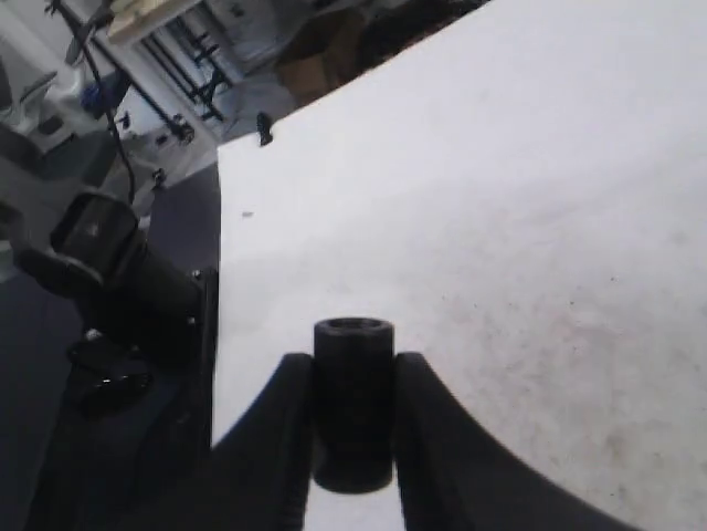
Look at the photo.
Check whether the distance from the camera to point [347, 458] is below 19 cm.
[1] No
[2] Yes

[2] Yes

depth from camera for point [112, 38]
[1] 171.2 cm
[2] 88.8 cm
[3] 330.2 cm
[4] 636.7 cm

[1] 171.2 cm

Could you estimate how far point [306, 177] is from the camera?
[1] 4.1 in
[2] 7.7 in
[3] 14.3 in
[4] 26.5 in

[4] 26.5 in

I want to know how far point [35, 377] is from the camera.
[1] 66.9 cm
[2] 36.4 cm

[1] 66.9 cm

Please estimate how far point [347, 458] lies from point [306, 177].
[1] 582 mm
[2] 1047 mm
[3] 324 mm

[1] 582 mm

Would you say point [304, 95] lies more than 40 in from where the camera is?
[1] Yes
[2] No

[1] Yes

